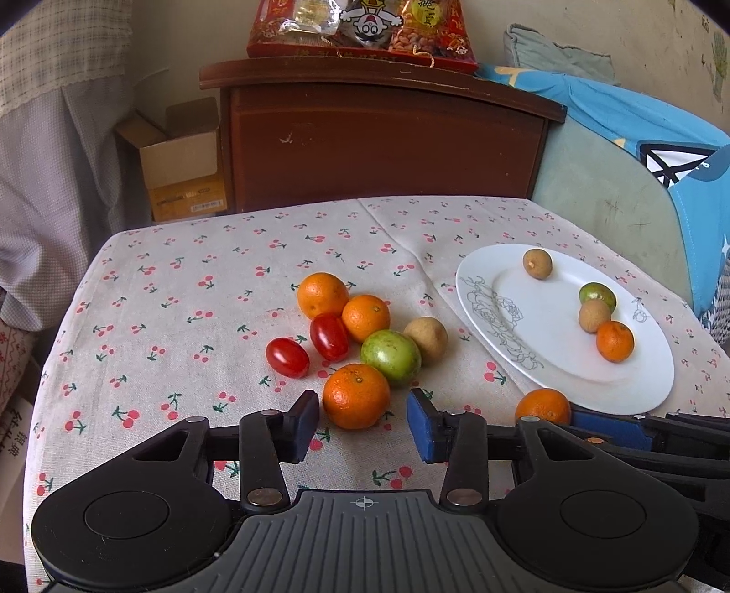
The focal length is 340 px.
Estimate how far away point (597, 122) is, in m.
0.326
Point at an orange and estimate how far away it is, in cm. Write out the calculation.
Location: (356, 394)
Edge pixels: (356, 363), (356, 429)
Apparent size = 429 - 363 = 66 px
Actual size ~ 3.1 cm
Distance = focal length * actual size / apparent size = 340 * 3.1 / 66 = 16.0 cm
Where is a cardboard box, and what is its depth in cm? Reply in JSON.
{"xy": [181, 159], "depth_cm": 40.8}
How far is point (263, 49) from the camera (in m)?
0.407
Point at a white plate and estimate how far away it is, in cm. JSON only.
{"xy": [528, 318], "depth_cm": 23.6}
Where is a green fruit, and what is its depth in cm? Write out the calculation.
Location: (388, 351)
Edge pixels: (369, 336), (416, 374)
Apparent size = sqrt((416 - 369)**2 + (374 - 336)**2) = 60 px
Actual size ~ 3.2 cm
Distance = focal length * actual size / apparent size = 340 * 3.2 / 60 = 18.1 cm
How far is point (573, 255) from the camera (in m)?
0.341
